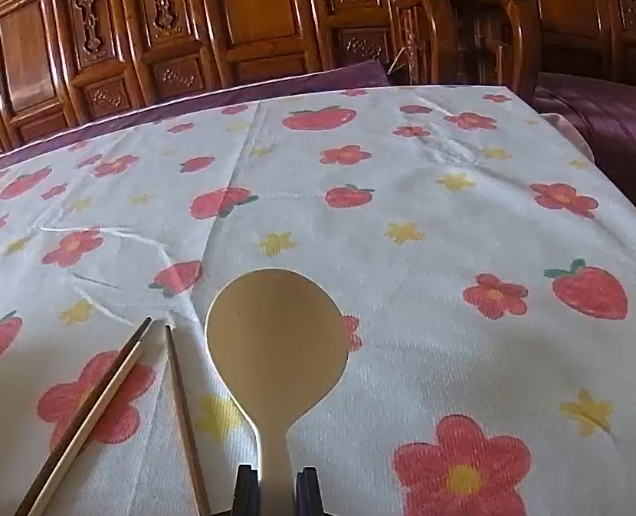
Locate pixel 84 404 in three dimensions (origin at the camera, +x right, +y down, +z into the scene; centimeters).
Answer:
(-11.9, 7.0, 21.0)

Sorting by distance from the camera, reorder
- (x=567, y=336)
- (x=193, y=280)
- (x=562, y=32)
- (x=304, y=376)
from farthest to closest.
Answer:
1. (x=562, y=32)
2. (x=193, y=280)
3. (x=567, y=336)
4. (x=304, y=376)

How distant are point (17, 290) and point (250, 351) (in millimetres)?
258

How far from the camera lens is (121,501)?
164 millimetres

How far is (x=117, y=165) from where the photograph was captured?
491 mm

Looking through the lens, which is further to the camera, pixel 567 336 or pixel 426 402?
pixel 567 336

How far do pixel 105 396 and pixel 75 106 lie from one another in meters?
1.29

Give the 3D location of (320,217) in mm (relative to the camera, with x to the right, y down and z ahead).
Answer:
(2, -28, 326)

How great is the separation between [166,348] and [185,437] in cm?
6.2

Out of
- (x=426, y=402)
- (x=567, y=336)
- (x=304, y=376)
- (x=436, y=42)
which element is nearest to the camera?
(x=304, y=376)

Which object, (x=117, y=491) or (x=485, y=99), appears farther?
(x=485, y=99)

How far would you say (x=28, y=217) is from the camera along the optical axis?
0.43 m

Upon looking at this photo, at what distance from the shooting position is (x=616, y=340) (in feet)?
0.68

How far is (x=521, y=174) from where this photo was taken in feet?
1.17

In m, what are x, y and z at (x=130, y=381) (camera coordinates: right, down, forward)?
(-0.095, 0.060, 0.220)

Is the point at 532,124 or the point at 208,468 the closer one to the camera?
the point at 208,468

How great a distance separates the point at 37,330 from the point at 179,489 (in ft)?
0.56

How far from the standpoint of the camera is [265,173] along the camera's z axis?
0.40 meters

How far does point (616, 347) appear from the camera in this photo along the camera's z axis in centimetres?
20.2

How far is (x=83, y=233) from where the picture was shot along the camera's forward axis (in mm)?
367

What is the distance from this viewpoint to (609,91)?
2.956 feet

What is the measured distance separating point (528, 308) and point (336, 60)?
1.06 metres
